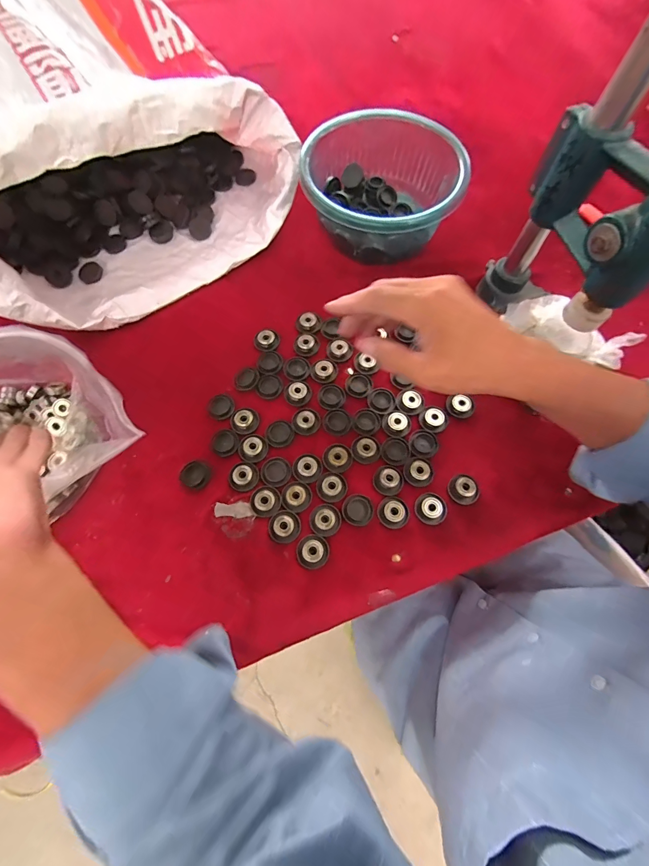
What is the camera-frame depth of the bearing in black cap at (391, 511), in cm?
37.6
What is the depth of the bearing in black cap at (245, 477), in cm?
38.8
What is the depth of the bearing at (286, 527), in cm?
37.3
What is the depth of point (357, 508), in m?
0.38
